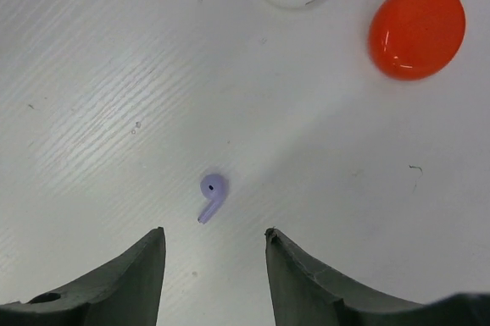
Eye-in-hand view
Test item: indicate whether the closed red round case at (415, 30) is located left or right of the gripper.
=> right
Depth of the lilac stemmed earbud from the viewer (inches)? Number only.
=> 8.0
How far should I advance the hand so its fingertips are level with the closed red round case (inches)? Number only.
=> 3.8
If I wanted my jaws lined up with the lilac stemmed earbud, how far would I slide sideways (inches)?
=> left 0.1
